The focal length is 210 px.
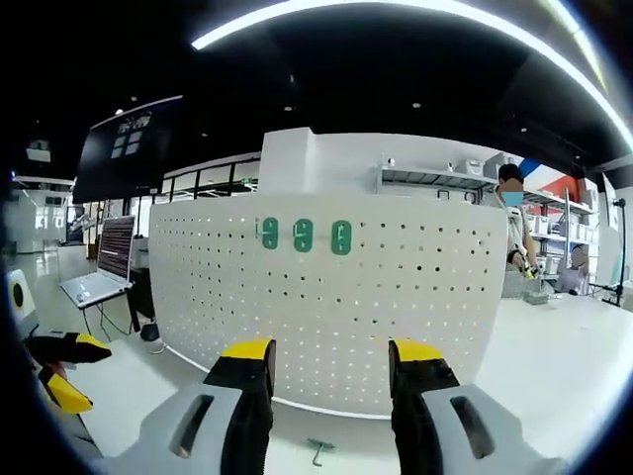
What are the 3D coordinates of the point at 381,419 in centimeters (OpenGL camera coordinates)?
(9.5, -31.0, -26.6)

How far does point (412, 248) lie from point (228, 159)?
14.661ft

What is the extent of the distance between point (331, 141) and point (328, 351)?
3026mm

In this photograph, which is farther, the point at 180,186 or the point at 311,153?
the point at 180,186

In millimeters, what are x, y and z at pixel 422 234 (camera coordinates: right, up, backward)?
(121, 13, -248)

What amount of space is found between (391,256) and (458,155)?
301.6cm

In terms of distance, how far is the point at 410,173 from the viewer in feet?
7.08

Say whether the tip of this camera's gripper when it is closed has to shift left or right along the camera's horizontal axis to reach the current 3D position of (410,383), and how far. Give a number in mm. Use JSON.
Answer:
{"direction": "right", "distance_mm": 18}

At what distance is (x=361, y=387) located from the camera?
27.5 cm

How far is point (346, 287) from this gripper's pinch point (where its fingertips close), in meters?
0.15

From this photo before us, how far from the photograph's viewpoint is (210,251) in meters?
0.32

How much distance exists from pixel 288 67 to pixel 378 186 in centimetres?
171.1

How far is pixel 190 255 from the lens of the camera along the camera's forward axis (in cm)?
33.5

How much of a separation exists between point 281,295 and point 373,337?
5.72 inches

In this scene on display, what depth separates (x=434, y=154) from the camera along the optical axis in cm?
244.5

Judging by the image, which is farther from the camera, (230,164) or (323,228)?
(230,164)

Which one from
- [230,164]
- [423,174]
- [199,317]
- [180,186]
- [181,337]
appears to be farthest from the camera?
[180,186]

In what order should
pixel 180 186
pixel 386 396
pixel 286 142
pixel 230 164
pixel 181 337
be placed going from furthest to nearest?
pixel 180 186 → pixel 230 164 → pixel 286 142 → pixel 181 337 → pixel 386 396

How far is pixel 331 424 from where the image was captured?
259 millimetres

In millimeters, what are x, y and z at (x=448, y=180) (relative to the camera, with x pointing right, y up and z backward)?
(1473, 772, -2174)

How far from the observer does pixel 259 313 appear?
0.999 feet

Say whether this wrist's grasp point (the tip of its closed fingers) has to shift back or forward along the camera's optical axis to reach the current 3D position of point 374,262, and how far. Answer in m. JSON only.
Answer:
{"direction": "forward", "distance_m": 0.136}

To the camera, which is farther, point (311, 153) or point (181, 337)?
point (311, 153)

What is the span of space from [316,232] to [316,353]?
0.18 metres

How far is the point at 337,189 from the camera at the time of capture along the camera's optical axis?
2.79 meters

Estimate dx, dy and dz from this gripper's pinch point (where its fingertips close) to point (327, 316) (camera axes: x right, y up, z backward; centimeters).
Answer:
(-1.1, -4.5, -15.3)

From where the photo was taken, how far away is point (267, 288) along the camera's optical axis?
0.30 meters
